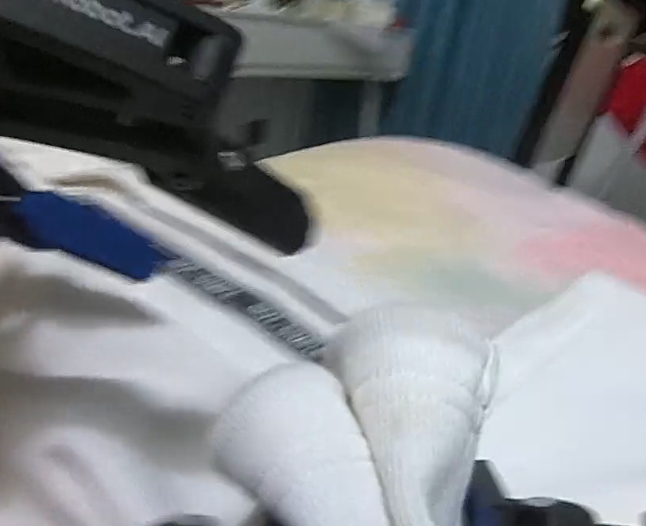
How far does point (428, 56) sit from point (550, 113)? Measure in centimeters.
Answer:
109.6
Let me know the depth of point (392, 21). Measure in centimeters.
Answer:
202.5
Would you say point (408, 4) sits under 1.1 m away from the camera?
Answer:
No
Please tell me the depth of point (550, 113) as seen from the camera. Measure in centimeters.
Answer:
100.5
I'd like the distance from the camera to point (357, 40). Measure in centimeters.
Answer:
183.1
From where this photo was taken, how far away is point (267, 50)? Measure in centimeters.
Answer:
157.1
